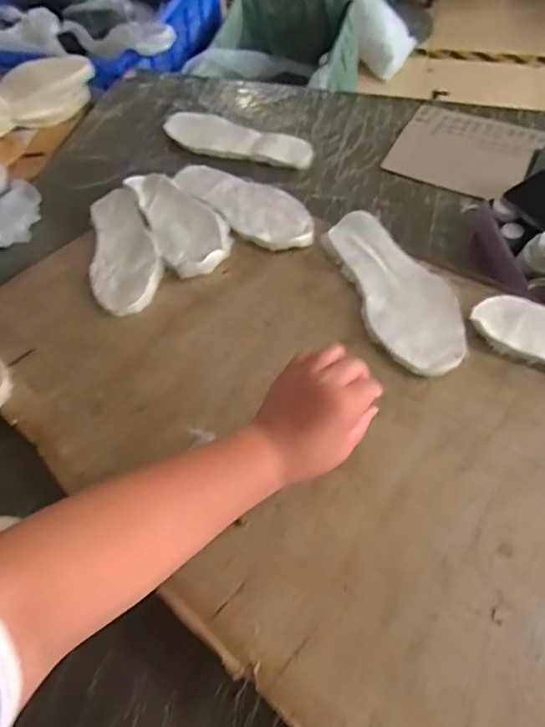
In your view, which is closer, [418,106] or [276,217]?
[276,217]

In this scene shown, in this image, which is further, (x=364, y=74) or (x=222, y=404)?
(x=364, y=74)

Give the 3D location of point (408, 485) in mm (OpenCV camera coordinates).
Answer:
(124, 112, 472)

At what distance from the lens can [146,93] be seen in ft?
3.30

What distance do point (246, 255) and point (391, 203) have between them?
27.4 cm

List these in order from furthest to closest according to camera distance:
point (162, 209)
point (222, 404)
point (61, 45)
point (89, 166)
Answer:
point (61, 45)
point (89, 166)
point (162, 209)
point (222, 404)

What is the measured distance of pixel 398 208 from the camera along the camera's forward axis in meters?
0.82

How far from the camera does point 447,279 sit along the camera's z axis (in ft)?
2.02

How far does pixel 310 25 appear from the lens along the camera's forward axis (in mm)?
1440

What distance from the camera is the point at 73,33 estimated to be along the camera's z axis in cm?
119.3

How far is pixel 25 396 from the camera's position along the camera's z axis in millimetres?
616

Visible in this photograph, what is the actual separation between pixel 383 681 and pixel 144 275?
53.8 centimetres

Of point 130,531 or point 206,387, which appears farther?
point 206,387

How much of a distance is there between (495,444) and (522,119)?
0.69m

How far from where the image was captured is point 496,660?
378 mm

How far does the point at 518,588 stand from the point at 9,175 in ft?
3.10

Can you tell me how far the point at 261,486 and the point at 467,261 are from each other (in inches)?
20.83

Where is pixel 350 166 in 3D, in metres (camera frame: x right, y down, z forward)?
(0.133, -0.335, 0.883)

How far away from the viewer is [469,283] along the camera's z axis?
0.61 m

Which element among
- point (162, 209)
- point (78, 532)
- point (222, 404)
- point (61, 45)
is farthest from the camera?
point (61, 45)

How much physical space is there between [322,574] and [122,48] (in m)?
1.12

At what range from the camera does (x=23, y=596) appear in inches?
11.79

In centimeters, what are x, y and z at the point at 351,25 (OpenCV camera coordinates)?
(20.6, -88.2, 135.3)
